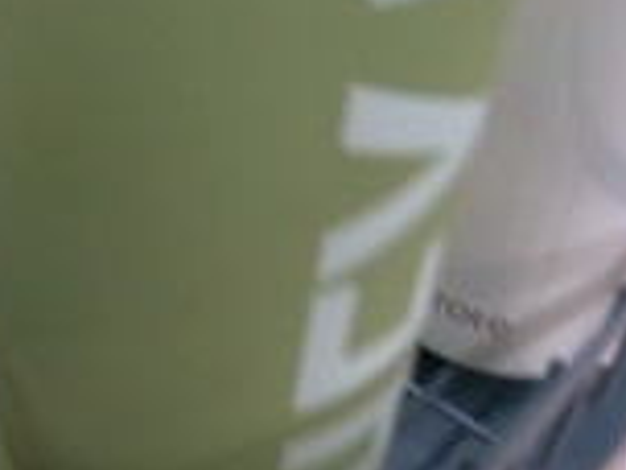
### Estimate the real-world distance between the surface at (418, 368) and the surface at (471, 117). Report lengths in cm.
Roughly 13.7cm.

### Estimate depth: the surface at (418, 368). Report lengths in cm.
Roughly 22.5cm.

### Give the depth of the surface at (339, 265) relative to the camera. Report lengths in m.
Roughly 0.092m.

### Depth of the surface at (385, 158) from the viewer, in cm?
Roughly 8.7cm.

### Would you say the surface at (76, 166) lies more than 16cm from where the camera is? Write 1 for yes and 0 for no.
0

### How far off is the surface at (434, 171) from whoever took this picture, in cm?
Roughly 9.4cm.

